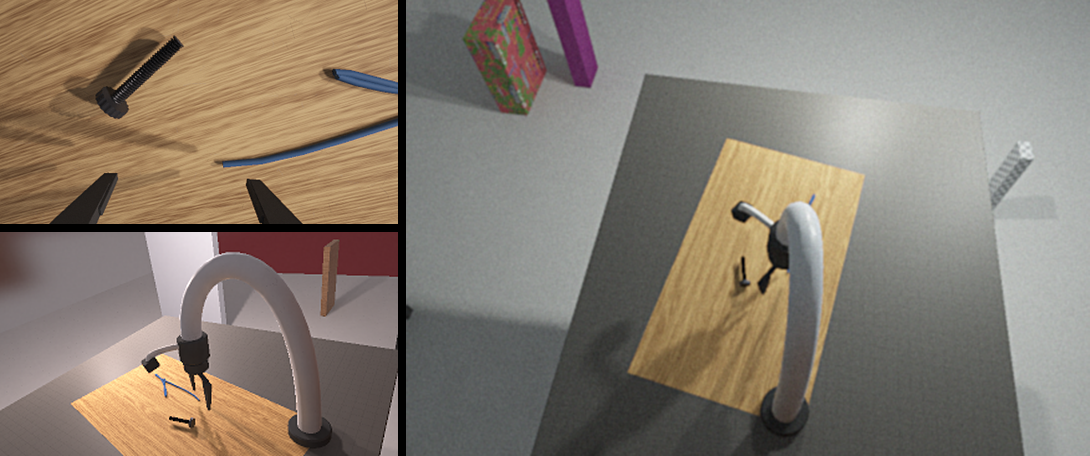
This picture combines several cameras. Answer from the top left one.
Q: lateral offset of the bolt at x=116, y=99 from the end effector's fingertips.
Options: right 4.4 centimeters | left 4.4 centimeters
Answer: left 4.4 centimeters
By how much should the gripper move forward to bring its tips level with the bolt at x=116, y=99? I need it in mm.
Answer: 14 millimeters
